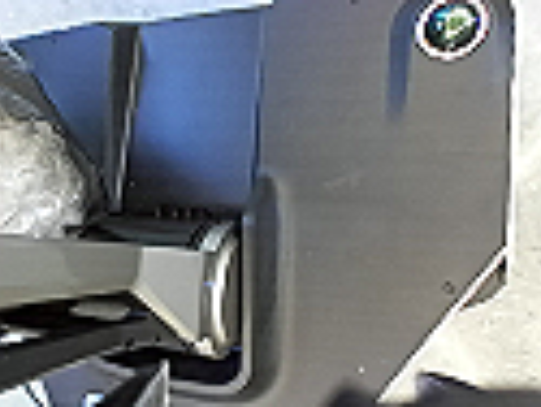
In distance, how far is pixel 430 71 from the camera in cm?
36.0

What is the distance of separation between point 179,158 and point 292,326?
0.756 ft

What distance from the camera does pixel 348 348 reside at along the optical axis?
374 millimetres

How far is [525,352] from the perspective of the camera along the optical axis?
61.3 cm

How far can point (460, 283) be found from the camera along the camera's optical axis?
1.163 feet

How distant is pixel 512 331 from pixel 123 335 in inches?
23.47

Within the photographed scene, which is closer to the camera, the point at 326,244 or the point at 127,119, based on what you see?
the point at 326,244

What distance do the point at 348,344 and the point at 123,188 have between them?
318 millimetres

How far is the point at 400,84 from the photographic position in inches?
14.41

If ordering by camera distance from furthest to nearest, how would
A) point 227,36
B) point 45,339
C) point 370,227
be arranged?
point 227,36 → point 370,227 → point 45,339

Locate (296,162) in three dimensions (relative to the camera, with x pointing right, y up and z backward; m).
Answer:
(0.025, 0.040, -0.384)

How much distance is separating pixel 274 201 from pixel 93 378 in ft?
0.996

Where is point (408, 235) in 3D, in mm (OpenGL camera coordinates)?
(124, -29, -364)

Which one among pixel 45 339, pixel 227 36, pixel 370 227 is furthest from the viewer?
pixel 227 36

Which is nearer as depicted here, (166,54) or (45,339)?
(45,339)

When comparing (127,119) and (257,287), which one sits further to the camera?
(127,119)

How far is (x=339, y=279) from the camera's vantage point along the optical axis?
37.5 centimetres

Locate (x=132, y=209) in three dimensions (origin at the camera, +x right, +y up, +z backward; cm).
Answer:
(-17.3, -0.8, -47.6)

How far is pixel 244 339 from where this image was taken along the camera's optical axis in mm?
372

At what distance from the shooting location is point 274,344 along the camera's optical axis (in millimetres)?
385

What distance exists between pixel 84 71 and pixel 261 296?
35.9 cm

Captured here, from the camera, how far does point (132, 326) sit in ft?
0.840

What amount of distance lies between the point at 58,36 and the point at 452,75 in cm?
47.1
